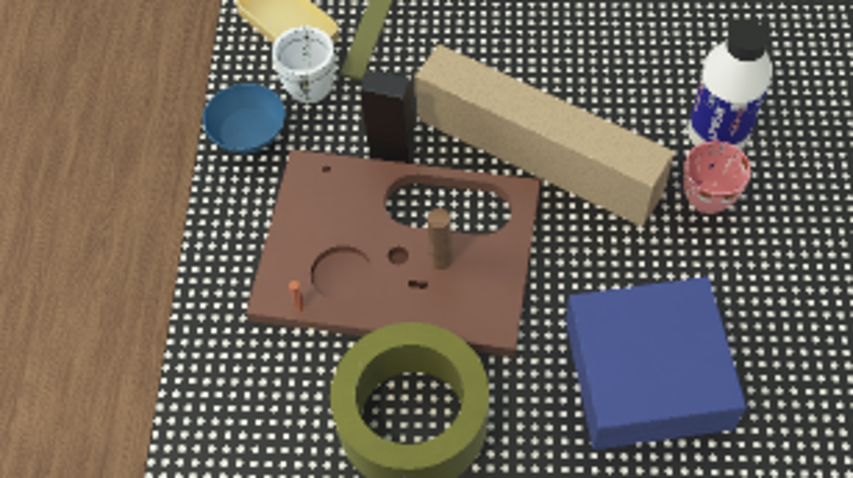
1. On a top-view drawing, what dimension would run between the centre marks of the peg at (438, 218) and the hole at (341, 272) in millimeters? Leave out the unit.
78
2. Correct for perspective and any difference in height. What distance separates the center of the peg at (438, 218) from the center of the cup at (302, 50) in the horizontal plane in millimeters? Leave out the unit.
216
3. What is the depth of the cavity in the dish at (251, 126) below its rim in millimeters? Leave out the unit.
20
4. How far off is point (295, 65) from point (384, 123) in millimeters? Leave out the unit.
133
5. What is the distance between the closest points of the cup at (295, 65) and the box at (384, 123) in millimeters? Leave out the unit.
58
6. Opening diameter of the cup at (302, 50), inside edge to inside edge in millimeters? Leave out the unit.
44
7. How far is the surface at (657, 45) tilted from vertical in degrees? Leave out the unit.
90
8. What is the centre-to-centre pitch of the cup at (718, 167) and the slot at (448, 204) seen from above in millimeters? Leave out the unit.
213
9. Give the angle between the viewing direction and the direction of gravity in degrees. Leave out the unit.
31
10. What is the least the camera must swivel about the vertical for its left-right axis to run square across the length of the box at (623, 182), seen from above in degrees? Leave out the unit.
55
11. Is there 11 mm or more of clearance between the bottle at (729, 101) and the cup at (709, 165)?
Yes
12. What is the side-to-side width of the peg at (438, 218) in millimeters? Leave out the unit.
17
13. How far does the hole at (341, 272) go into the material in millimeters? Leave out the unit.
9
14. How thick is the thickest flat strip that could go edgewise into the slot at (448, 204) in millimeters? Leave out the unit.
50
